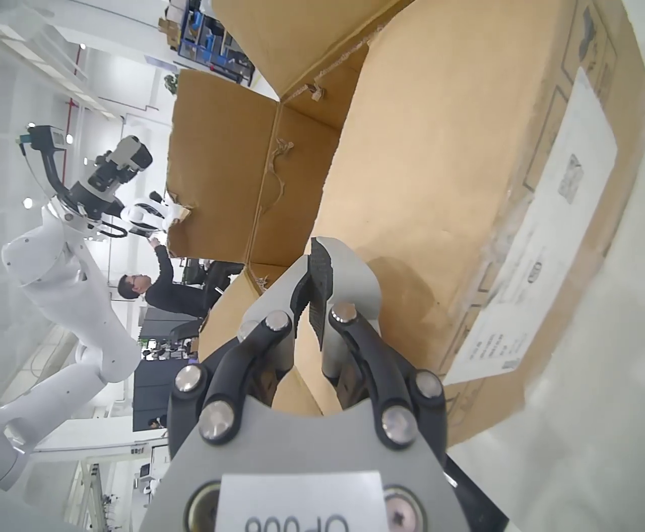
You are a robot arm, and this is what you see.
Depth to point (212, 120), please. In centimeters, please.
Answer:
I'd estimate 26.9 cm.
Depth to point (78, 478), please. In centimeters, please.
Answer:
I'd estimate 440.6 cm.
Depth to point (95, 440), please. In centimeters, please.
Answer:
I'd estimate 462.6 cm.
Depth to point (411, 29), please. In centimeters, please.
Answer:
I'd estimate 11.3 cm.
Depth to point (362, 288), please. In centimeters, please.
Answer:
I'd estimate 9.4 cm.
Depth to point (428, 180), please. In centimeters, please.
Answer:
I'd estimate 10.0 cm.
